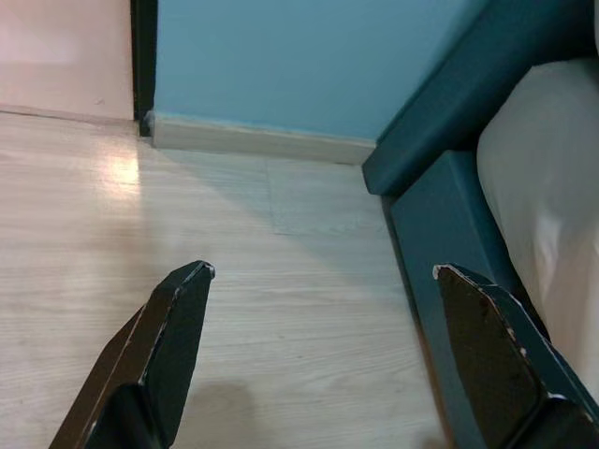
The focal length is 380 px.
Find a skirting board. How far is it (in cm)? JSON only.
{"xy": [253, 141], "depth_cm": 76.2}
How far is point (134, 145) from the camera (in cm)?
72.9
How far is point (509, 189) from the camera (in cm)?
53.3
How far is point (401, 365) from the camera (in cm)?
69.2
